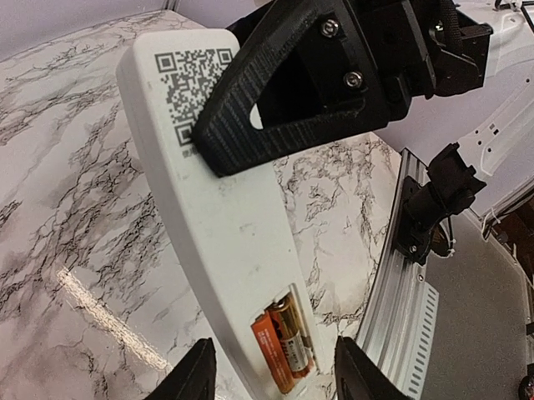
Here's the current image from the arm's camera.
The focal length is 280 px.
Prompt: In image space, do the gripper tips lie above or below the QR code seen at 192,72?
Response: Below

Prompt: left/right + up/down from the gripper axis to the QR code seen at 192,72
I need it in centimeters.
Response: Left 2.2 cm; up 9.1 cm

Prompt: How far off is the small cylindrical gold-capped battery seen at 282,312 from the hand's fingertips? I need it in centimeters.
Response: 1.6 cm

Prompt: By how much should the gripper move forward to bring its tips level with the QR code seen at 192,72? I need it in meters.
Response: 0.011 m

